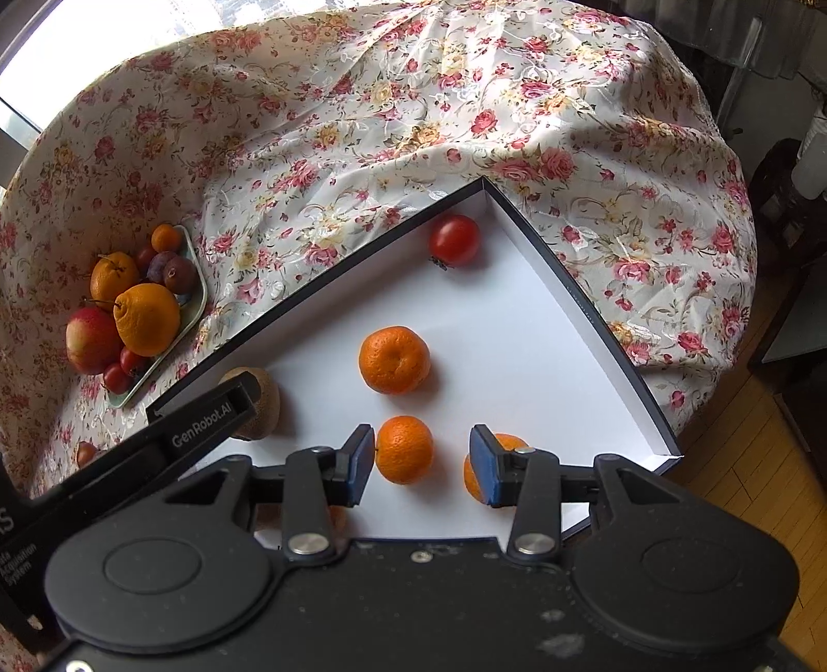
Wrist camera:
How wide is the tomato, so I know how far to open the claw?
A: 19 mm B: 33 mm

B

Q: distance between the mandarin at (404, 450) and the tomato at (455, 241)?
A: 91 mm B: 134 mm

B

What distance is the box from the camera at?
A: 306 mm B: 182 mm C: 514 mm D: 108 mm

B

